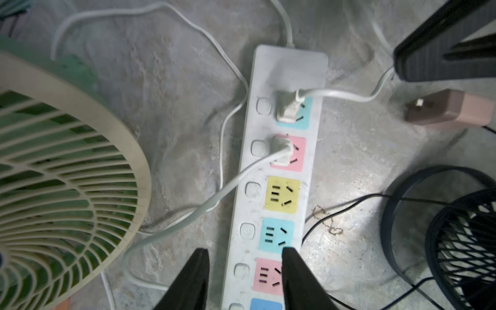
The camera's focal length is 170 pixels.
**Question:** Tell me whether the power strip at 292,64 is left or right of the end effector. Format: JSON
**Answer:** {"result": "right"}

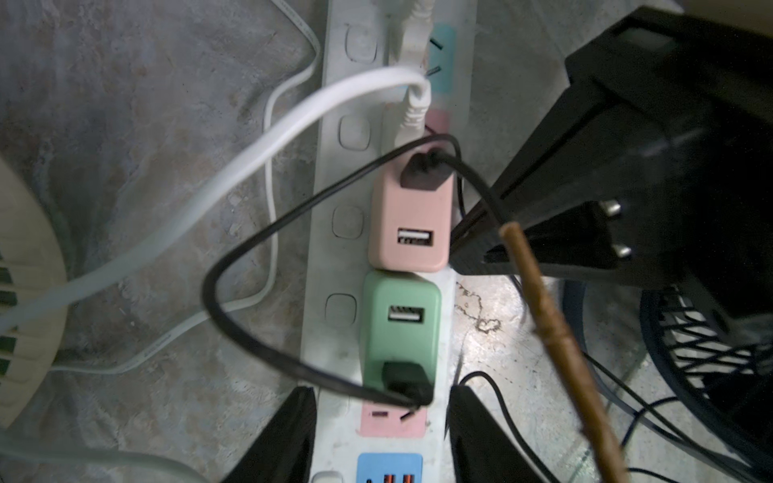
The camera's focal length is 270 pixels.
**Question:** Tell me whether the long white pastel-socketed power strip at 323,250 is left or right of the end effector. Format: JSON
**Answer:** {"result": "left"}

